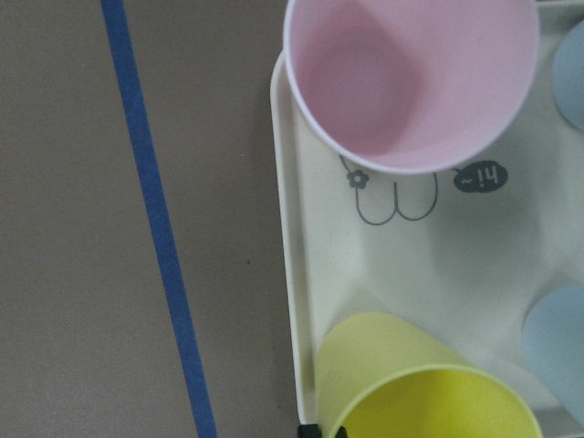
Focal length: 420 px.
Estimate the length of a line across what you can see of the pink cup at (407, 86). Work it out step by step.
Physical span ≈ 7.2 cm
Opposite edges: (291, 86), (529, 86)
Span in the image = 529 − 291 = 238 px
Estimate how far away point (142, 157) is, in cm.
20.5
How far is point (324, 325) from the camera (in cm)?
21.9
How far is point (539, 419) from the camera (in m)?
0.234
